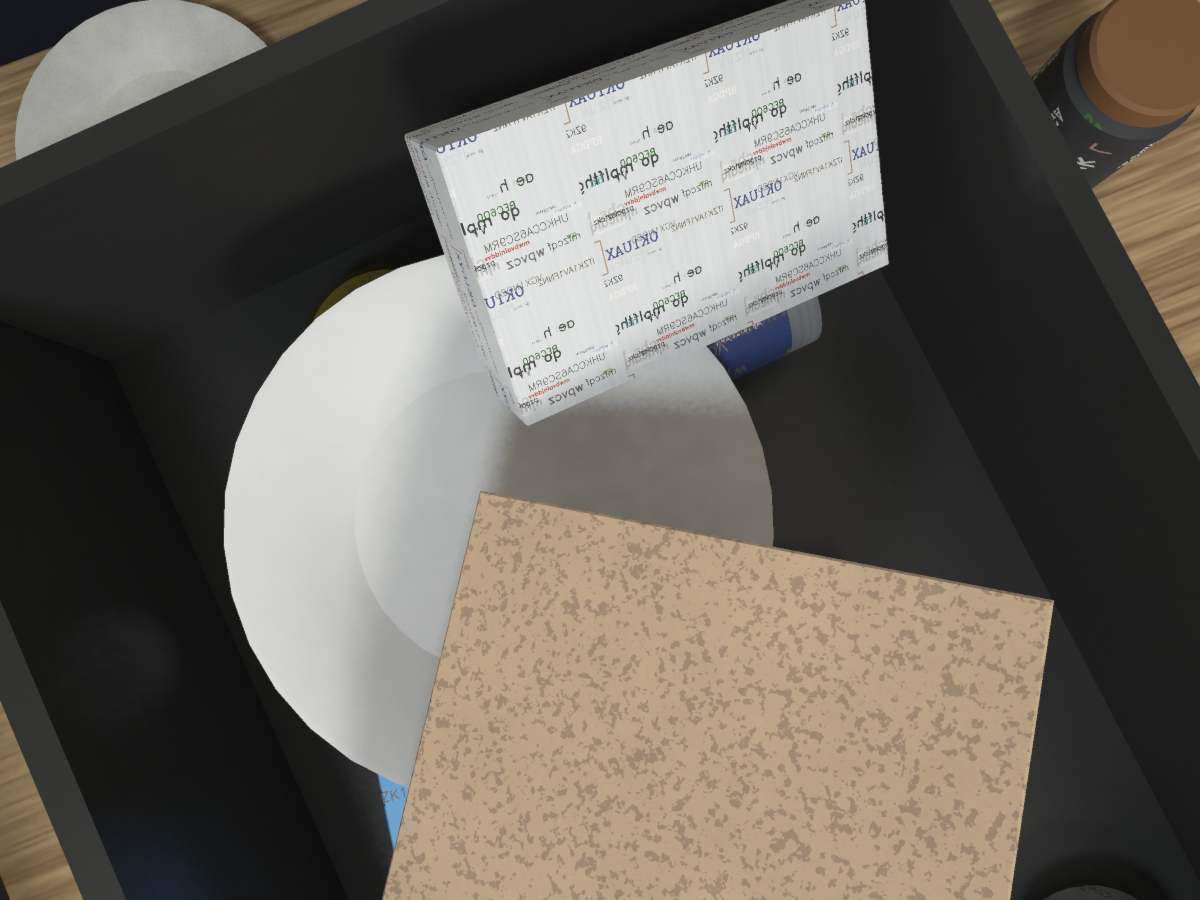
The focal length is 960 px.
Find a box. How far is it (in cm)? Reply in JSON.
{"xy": [659, 200], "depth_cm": 33.5}
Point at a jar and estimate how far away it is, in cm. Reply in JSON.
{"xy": [1123, 81], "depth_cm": 40.4}
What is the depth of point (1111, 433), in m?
0.362
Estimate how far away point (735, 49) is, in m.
0.326
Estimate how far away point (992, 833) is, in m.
0.258
